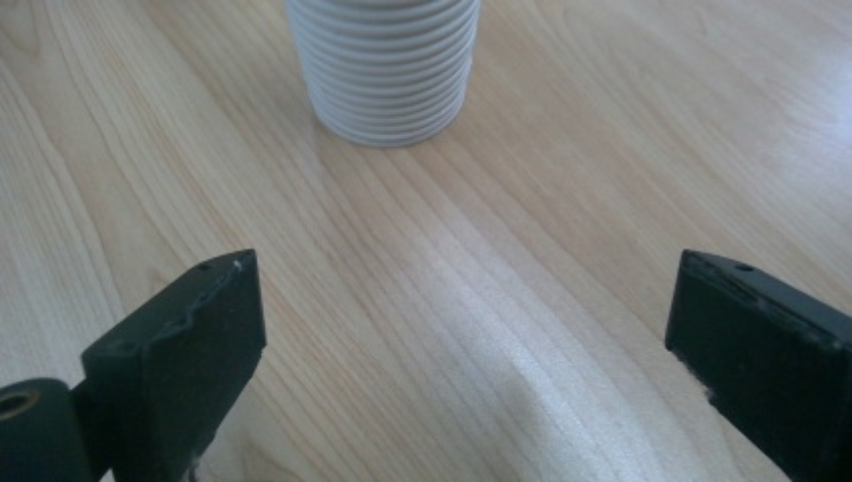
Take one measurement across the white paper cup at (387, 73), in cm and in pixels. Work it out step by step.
Real span ≈ 6.4 cm
Endpoints: (304, 73), (467, 73)
Span in pixels = 467 - 304 = 163 px
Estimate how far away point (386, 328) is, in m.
0.156
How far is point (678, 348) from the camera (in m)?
0.088
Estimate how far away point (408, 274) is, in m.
0.165
